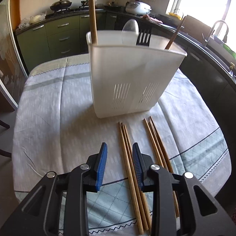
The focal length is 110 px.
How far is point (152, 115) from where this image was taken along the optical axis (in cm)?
25.3

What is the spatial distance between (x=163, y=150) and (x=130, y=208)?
13.1cm

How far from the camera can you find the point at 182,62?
707 millimetres

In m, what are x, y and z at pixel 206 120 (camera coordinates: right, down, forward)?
(0.282, 0.006, 0.276)

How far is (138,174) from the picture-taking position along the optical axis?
80mm

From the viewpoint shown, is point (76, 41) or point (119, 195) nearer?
point (119, 195)

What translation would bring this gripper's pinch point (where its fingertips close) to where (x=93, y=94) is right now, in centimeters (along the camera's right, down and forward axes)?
(-4.0, -7.2, 3.9)

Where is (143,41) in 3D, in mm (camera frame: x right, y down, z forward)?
(43, -128, 151)

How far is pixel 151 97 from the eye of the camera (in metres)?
0.209

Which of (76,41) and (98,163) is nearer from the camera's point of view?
(98,163)

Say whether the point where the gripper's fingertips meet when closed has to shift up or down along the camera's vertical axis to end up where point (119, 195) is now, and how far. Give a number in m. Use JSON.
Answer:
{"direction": "down", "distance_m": 0.098}

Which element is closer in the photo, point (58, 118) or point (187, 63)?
point (58, 118)

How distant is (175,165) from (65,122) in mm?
250

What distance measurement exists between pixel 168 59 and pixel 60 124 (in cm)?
23.1

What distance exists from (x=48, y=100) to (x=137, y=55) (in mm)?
236

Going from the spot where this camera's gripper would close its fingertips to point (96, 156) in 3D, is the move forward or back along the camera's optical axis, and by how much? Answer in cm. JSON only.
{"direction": "back", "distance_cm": 3.3}

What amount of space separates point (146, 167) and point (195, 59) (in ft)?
2.927

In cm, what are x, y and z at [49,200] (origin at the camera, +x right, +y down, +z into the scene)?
(-4.0, 4.8, 4.2)

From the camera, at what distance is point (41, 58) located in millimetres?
1135

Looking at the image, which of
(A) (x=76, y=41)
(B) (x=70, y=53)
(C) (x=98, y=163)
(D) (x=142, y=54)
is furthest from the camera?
(B) (x=70, y=53)

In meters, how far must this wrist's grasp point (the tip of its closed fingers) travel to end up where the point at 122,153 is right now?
0.077

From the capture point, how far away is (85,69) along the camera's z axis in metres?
0.311

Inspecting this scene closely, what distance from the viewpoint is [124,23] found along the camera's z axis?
0.964 metres

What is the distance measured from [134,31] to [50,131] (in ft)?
0.792

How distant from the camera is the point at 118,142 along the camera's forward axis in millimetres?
211

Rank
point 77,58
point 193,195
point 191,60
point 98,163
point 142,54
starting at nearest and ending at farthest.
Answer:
point 193,195, point 98,163, point 142,54, point 77,58, point 191,60

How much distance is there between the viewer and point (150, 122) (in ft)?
0.787
